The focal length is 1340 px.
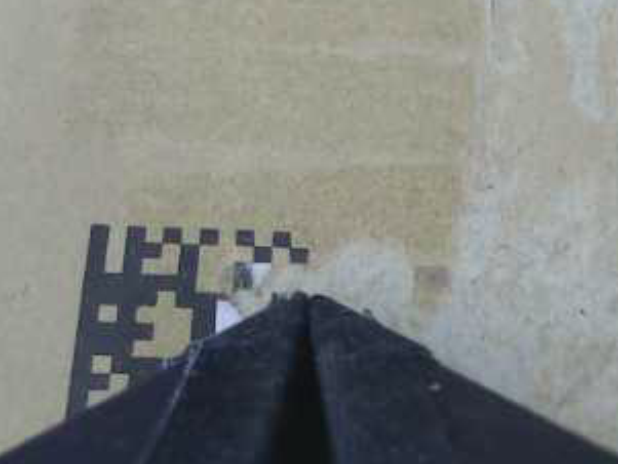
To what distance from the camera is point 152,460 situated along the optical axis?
0.341 ft

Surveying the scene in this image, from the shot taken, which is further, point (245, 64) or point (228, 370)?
point (245, 64)

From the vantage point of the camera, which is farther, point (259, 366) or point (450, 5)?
point (450, 5)

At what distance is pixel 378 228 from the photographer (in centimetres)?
18.0

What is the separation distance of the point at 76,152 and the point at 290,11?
0.128ft

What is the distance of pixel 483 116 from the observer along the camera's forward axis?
18.9 cm

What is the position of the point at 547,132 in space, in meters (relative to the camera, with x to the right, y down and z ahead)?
(0.033, -0.014, 0.187)

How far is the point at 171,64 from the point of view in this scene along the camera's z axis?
0.643 ft

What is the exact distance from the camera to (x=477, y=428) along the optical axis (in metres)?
0.111

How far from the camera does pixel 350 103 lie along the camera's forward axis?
19.1 cm

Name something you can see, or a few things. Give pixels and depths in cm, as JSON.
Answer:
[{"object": "printed code", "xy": [146, 321], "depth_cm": 17.3}]

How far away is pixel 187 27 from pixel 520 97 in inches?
1.97

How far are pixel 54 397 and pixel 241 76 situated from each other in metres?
0.055

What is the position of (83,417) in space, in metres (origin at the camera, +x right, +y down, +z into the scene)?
(-0.020, 0.016, 0.115)

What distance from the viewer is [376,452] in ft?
0.343

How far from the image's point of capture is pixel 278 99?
19.2 cm

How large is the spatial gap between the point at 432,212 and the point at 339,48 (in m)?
0.031

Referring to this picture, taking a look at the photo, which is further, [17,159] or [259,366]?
[17,159]
